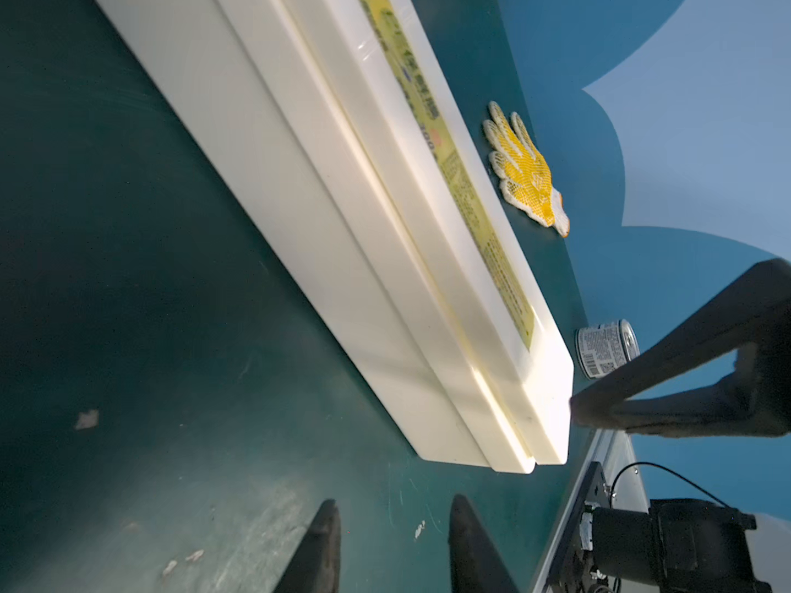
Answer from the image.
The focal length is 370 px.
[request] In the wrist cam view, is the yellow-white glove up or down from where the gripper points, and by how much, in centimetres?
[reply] up 0.4 cm
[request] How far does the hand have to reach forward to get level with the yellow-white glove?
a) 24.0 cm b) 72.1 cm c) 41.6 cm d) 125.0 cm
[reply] c) 41.6 cm
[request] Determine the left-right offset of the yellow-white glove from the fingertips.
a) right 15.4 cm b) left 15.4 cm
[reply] a) right 15.4 cm
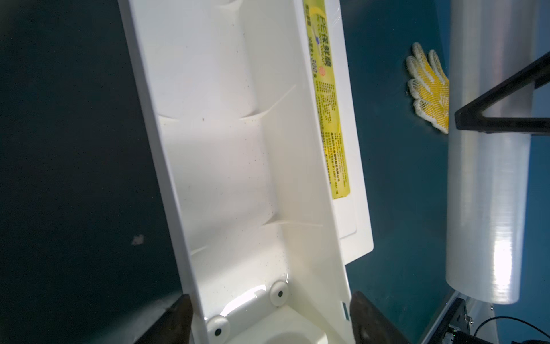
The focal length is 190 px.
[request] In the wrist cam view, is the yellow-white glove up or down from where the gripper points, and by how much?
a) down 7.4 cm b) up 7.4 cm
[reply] b) up 7.4 cm
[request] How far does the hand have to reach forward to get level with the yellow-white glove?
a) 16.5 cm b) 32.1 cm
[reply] b) 32.1 cm
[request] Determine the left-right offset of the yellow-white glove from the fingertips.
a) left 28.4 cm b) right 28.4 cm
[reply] b) right 28.4 cm
